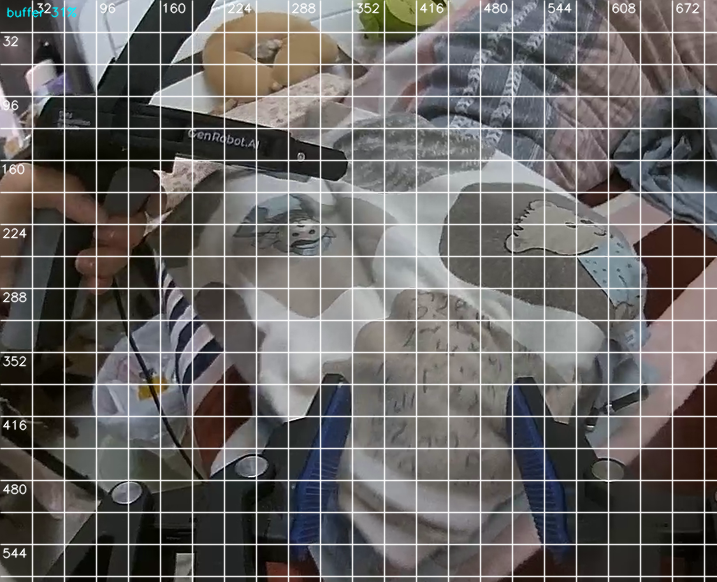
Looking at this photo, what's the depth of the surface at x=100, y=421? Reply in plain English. In camera coordinates, the surface at x=100, y=421 has a depth of 26.0in.
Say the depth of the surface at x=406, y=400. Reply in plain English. The depth of the surface at x=406, y=400 is 4.9in.
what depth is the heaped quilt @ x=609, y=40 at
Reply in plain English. The range from the camera to the heaped quilt @ x=609, y=40 is 14.7in.
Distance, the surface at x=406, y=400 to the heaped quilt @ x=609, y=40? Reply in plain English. The real-world distance between the surface at x=406, y=400 and the heaped quilt @ x=609, y=40 is approximately 19.3in.
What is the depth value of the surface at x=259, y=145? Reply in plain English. In this image, the depth of the surface at x=259, y=145 is roughly 7.2in.
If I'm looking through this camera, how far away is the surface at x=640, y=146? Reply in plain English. The camera sees the surface at x=640, y=146 at a depth of 16.0in.
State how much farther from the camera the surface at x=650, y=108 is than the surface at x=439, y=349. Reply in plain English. The difference in camera distance, the surface at x=650, y=108 minus the surface at x=439, y=349, is 10.1in.
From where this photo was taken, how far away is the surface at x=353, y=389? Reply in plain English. The range from the camera to the surface at x=353, y=389 is 5.4in.
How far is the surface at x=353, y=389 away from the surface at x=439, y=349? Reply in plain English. The distance of the surface at x=353, y=389 from the surface at x=439, y=349 is about 1.2in.
